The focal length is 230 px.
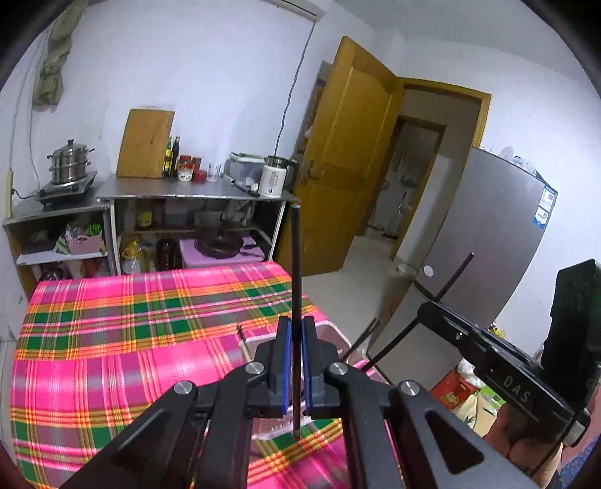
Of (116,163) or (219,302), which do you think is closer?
(219,302)

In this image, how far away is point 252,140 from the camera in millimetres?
1491

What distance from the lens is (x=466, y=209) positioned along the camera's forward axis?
851 millimetres

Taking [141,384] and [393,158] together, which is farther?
[393,158]

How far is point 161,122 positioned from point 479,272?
1907 mm

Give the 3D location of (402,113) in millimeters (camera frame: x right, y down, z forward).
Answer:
(1491, -2132, 2537)

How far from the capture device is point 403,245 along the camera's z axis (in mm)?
2949

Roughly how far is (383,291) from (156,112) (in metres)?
2.465

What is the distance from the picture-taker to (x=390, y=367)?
1.292 metres

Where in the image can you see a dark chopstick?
(295, 263)

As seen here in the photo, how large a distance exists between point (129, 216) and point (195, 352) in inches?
48.71

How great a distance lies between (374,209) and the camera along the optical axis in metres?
3.514

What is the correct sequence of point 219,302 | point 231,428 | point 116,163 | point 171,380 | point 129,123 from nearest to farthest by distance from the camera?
point 231,428, point 171,380, point 219,302, point 129,123, point 116,163

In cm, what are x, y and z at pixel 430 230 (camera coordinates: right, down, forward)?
(169.1, -41.5, 257.7)

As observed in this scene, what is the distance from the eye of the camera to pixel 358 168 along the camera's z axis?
5.676ft

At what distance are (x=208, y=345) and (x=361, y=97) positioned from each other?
1.768m

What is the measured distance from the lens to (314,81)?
4.638 ft

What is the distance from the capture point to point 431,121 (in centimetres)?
222.2
